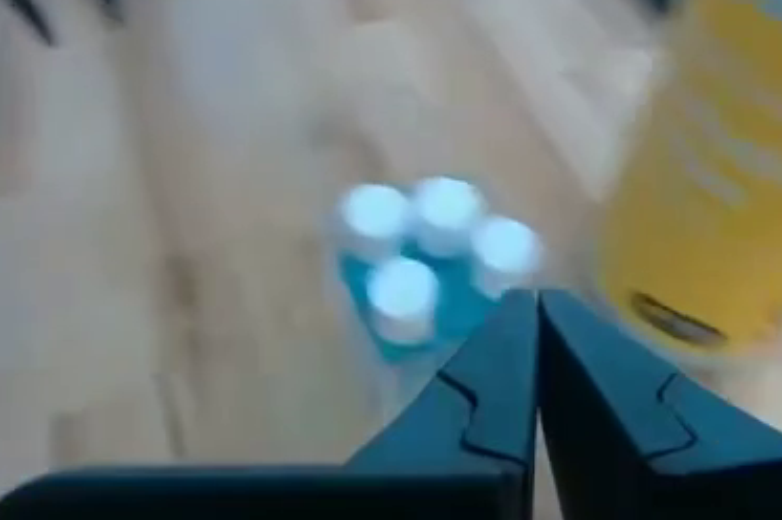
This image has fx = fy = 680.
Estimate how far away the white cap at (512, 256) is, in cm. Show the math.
Actual size ≈ 2.5 cm
Edge pixels: (472, 256), (541, 256)
Apparent size = 541 − 472 = 69 px
Depth = focal length × actual size / apparent size = 680 × 2.5 / 69 = 24.6 cm
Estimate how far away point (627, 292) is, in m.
0.304
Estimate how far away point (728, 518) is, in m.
0.047
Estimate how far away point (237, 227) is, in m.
0.342
